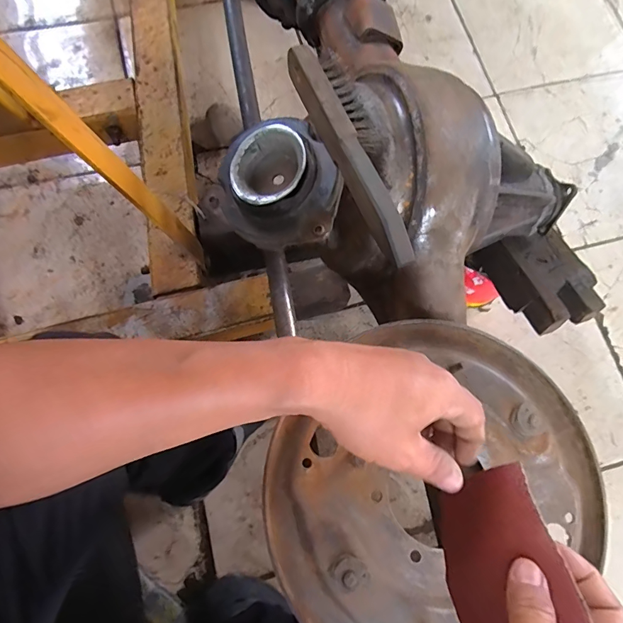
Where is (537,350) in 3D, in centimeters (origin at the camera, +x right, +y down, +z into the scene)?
(42.4, 7.3, 75.6)

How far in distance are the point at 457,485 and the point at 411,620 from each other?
156mm

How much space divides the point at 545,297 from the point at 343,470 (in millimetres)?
385

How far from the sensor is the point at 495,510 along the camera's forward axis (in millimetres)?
271

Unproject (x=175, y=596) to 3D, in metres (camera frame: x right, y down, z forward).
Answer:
(-0.210, 0.438, 0.620)

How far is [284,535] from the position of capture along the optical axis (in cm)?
34.8

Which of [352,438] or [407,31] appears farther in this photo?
[407,31]

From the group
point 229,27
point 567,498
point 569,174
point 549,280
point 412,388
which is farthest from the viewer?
point 569,174

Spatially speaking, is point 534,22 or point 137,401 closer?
point 137,401

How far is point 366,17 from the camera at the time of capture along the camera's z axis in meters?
0.47

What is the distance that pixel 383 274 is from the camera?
447 millimetres

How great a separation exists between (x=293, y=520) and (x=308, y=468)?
4.7 cm

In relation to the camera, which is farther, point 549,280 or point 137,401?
point 549,280

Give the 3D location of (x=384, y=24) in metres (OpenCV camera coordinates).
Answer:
(0.089, -0.349, 0.490)

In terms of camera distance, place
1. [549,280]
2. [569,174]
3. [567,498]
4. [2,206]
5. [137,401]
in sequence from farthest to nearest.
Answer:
[569,174] > [2,206] > [549,280] > [567,498] > [137,401]

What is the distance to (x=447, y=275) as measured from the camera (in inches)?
16.36

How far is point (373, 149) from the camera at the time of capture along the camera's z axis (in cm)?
37.4

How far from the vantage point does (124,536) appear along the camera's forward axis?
454 mm

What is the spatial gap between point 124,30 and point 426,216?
0.85 m

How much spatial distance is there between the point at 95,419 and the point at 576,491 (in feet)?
1.32

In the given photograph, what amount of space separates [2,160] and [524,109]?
1002 mm

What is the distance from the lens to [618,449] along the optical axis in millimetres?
716

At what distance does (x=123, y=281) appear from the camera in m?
0.75
